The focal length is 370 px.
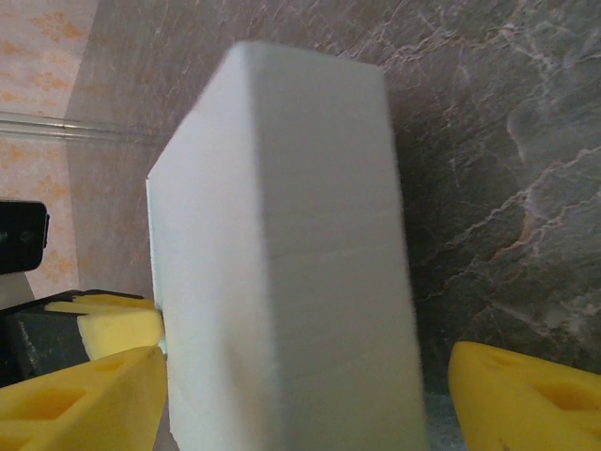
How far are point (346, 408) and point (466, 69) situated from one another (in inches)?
3.76

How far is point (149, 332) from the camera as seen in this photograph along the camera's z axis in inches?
7.42

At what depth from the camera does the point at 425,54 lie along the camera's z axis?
114 mm

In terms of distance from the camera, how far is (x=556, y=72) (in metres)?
0.09

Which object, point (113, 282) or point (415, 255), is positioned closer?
point (415, 255)

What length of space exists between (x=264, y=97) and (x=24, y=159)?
79.1 cm

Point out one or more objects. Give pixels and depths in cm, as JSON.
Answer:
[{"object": "paper box", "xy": [282, 263], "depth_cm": 7.0}]

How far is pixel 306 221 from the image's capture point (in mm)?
72

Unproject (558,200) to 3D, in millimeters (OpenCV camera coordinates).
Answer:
(62, -5, 89)

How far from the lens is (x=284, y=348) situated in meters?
0.07

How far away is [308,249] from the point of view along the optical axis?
0.07 meters

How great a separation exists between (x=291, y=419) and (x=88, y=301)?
18.8cm

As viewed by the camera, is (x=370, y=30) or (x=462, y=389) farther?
(x=370, y=30)

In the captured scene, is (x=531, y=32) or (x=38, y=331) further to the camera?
(x=38, y=331)

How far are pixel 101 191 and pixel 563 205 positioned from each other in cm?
50.4

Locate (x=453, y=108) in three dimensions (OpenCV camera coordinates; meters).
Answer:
(0.044, -0.034, 0.109)

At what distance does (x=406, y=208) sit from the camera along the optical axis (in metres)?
0.12

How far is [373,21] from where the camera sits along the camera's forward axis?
0.13 m
